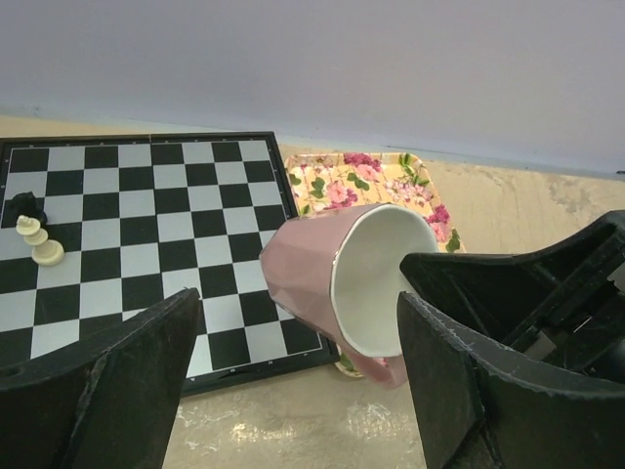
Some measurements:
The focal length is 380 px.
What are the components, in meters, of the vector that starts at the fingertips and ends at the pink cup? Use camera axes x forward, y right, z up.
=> (0.037, 0.014, 0.013)
